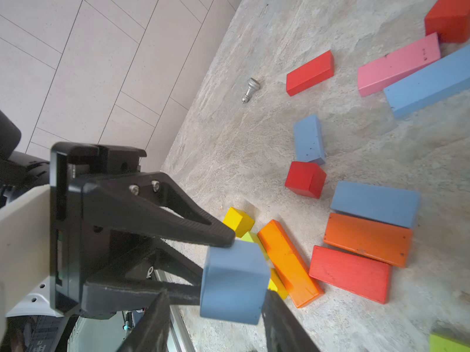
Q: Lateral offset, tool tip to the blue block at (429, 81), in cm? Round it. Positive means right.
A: 19
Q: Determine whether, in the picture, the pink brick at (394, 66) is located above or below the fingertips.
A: Above.
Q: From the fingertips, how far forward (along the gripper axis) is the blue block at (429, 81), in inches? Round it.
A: 5
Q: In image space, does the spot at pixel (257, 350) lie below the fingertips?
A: Yes.
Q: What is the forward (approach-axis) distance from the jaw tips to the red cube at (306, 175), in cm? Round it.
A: 14
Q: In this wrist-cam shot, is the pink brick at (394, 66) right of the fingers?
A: Yes.
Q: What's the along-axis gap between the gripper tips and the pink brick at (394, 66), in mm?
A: 166
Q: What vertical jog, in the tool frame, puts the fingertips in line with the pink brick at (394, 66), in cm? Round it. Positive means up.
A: 10
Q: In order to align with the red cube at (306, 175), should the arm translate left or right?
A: right
